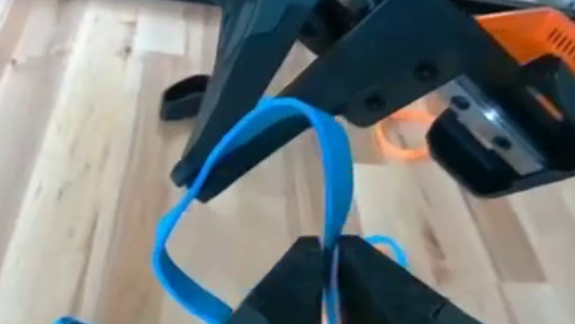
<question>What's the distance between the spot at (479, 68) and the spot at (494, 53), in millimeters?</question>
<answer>6 mm</answer>
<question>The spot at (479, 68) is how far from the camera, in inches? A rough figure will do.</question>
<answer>6 in</answer>
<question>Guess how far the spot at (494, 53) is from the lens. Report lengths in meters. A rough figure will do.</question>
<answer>0.15 m</answer>
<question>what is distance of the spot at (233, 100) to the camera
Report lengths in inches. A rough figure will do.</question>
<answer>5 in</answer>
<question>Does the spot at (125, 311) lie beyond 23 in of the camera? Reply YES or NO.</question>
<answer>NO</answer>
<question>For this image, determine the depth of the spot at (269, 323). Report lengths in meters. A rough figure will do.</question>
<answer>0.07 m</answer>
